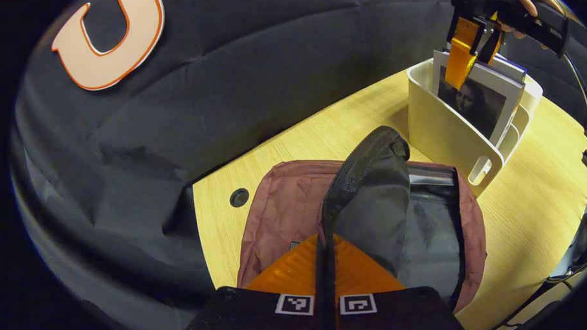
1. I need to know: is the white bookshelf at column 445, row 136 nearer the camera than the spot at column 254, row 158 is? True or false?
true
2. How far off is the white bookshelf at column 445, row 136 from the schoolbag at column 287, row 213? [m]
roughly 0.320 metres
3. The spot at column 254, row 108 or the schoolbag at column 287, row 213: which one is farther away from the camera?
the spot at column 254, row 108
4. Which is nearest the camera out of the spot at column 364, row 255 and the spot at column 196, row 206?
the spot at column 364, row 255
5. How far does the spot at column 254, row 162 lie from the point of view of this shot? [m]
roughly 0.564 metres
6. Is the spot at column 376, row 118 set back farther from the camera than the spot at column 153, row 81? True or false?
true
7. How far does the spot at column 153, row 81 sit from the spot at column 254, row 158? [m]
roughly 0.353 metres
